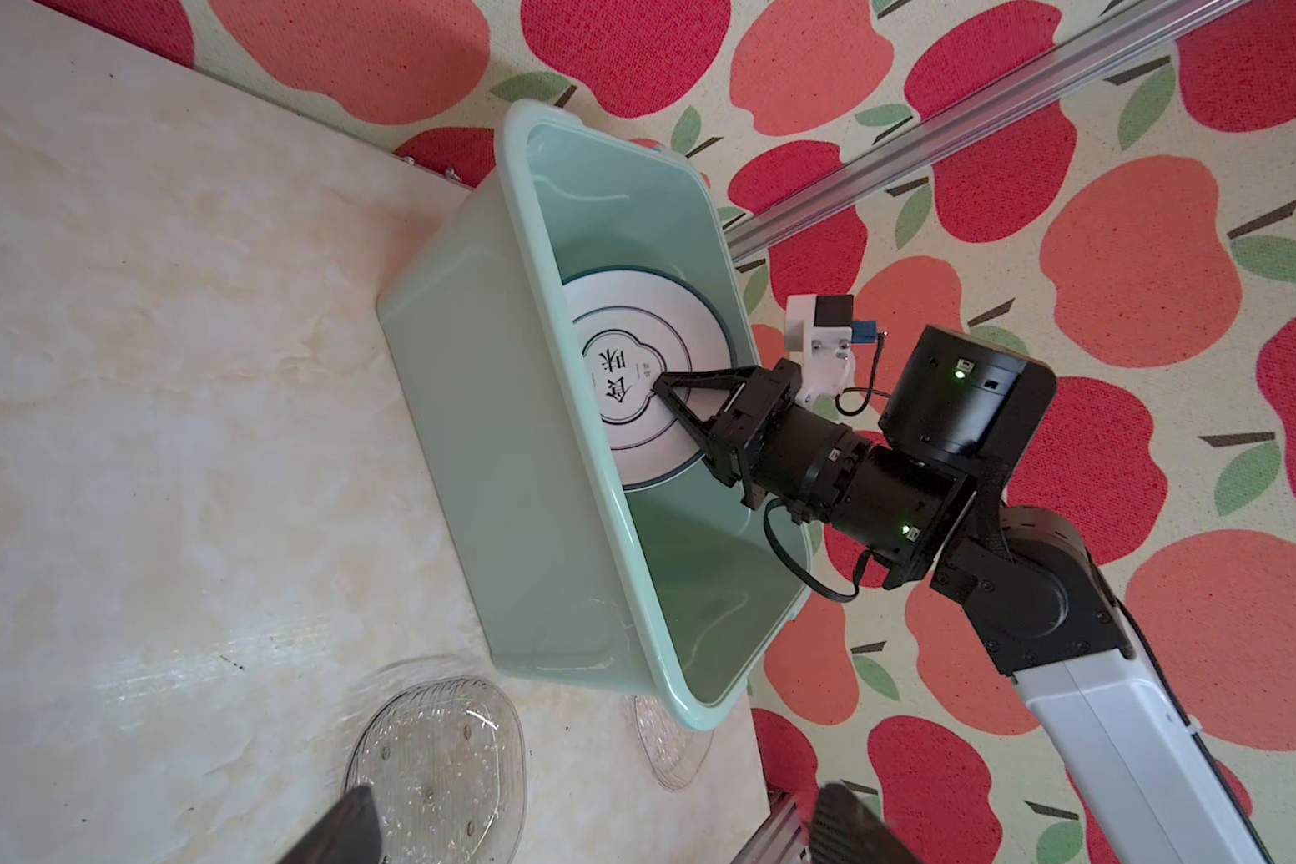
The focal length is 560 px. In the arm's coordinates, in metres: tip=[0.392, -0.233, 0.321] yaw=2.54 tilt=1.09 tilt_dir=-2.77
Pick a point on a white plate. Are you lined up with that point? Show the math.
White plate: at (634, 335)
Where the gripper would land if it went straight down: (151, 746)
Error right in the picture ~ 0.235 m
Error up in the picture ~ 0.287 m
Picture right, in the arm's axes = (cos(yaw), sin(yaw)) = (cos(2.54), sin(2.54)) = (-0.824, 0.566)
Picture up, in the arm's axes = (-sin(yaw), cos(yaw)) = (-0.566, -0.824)
Move = error right * picture right + error up * picture up = 0.235 * (-0.824, 0.566) + 0.287 * (-0.566, -0.824) = (-0.356, -0.103) m
Goal = tip + move = (0.392, -0.233) + (-0.356, -0.103) = (0.036, -0.336) m
Distance to move = sqrt((-0.356)**2 + (-0.103)**2) = 0.371 m
Lined up (within 0.02 m)? 0.371 >= 0.02, so no
